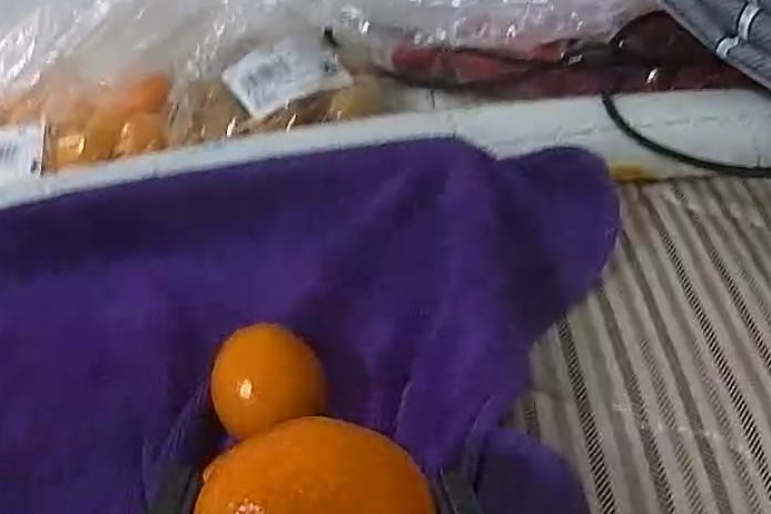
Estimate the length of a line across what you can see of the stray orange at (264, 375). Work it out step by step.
Physical size: about 3.1 cm
Edge pixels: (211, 394), (317, 358)
Size in pixels = sqrt((317 - 211)^2 + (394 - 358)^2) = 112 px
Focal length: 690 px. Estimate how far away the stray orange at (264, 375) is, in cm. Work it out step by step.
Distance from the camera = focal length * physical size / size in pixels = 690 * 3.1 / 112 = 19.1 cm
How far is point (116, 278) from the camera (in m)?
0.272
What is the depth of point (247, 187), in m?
0.253
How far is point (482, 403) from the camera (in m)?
0.152
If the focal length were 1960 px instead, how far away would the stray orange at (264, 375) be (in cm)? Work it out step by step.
Distance from the camera = focal length * physical size / size in pixels = 1960 * 3.1 / 112 = 54.2 cm
